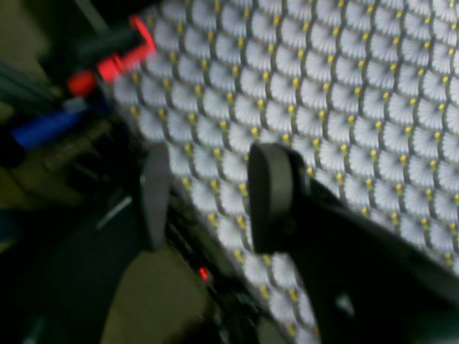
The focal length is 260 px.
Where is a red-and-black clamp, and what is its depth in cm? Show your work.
Pixel: (100, 55)
Endpoints: (89, 36), (112, 81)
Span in pixels = sqrt((112 - 89)**2 + (81 - 36)**2) = 51 px
Real span ~ 4.3 cm
Depth = focal length * real span / span in pixels = 260 * 4.3 / 51 = 21.9 cm
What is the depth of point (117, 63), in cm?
23.1
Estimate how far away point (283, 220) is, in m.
0.09
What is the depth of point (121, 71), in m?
0.24
